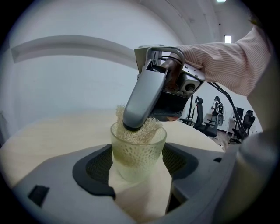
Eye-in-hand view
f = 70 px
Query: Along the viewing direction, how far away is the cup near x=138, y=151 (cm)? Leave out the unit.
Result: 4.4
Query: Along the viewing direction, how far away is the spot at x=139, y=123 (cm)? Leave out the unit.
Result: 8.4
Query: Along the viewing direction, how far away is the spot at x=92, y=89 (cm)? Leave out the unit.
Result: 55.7
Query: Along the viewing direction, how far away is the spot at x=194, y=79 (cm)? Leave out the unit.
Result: 10.0
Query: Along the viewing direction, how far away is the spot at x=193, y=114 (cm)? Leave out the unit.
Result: 165.0
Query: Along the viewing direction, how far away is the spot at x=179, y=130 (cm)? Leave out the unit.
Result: 34.2
